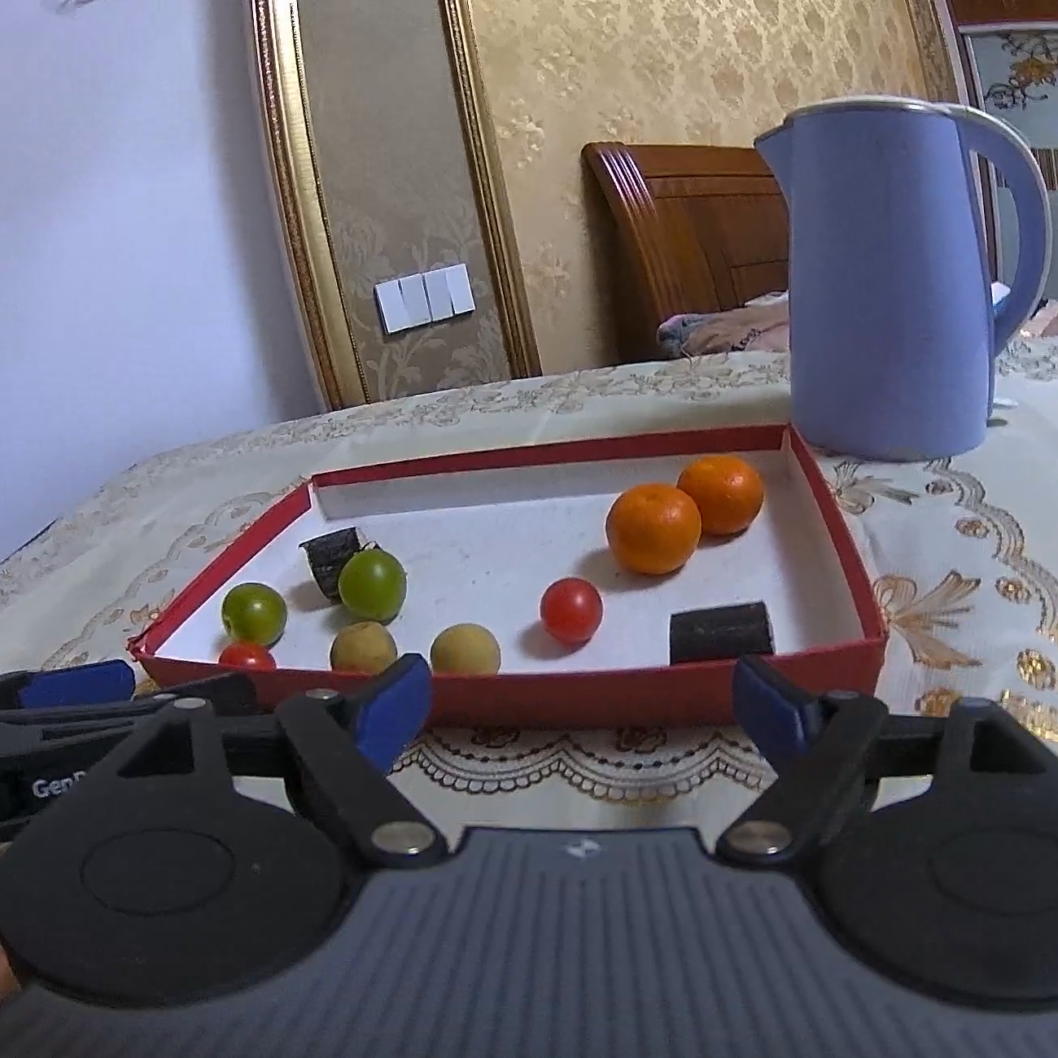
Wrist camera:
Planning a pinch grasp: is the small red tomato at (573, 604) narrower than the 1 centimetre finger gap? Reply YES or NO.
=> NO.
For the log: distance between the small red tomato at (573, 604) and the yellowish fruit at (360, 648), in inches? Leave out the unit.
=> 3.5
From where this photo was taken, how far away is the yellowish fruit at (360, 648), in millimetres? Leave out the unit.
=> 232
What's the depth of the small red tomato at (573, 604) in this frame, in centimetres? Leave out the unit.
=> 23.9
